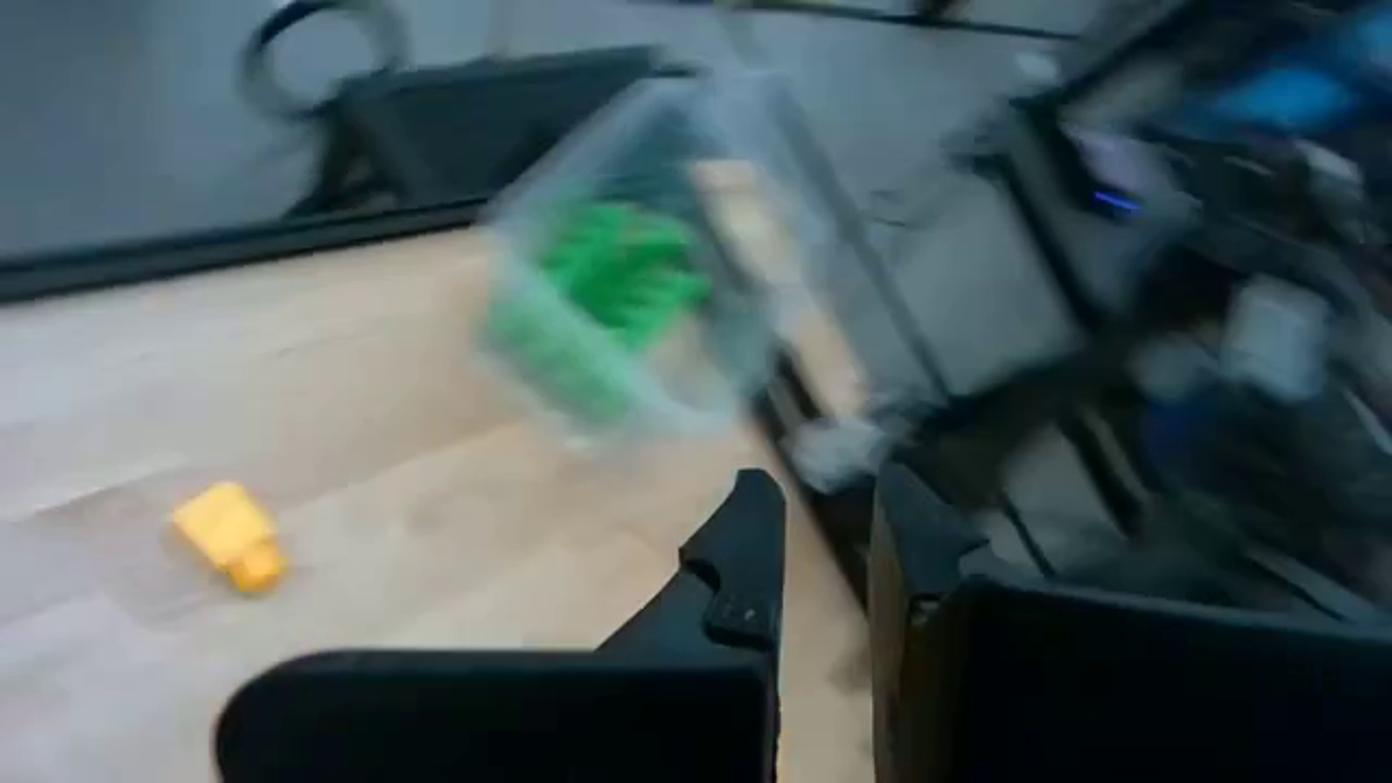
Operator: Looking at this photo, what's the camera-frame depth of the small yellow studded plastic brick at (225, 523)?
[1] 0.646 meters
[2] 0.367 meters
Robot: [2]
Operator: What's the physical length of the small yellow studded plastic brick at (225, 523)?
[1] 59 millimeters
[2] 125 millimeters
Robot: [1]
